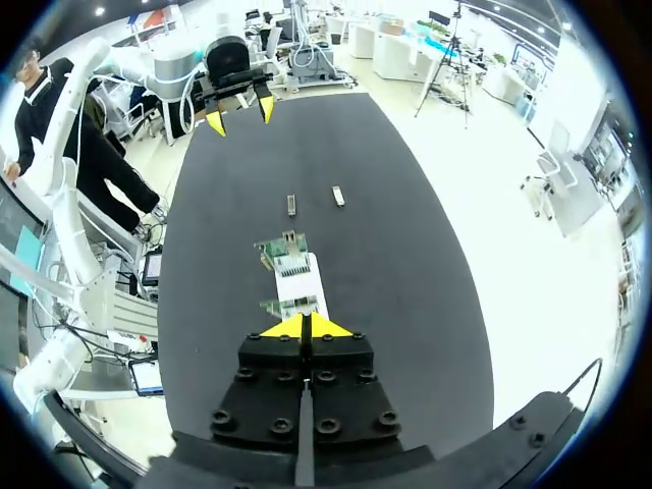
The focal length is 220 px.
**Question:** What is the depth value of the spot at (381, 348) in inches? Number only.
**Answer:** 12.6

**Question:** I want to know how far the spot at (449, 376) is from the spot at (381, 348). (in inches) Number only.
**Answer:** 6.2

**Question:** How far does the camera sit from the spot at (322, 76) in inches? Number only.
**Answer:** 81.6

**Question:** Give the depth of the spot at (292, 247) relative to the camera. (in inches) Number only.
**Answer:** 10.9

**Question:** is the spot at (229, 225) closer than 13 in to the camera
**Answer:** No.

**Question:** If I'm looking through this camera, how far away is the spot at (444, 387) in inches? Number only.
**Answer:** 10.6

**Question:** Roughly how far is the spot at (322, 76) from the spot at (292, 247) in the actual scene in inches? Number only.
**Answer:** 104.5

